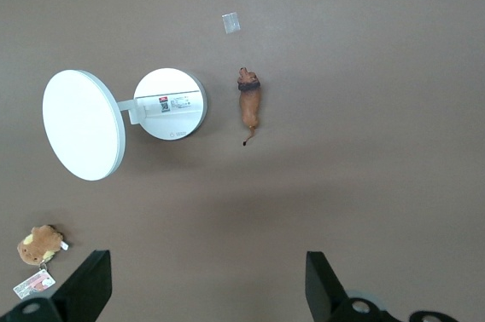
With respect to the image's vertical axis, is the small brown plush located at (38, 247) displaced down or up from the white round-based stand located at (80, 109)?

down

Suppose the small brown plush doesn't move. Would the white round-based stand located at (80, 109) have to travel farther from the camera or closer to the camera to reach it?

farther

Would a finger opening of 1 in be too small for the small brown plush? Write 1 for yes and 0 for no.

1

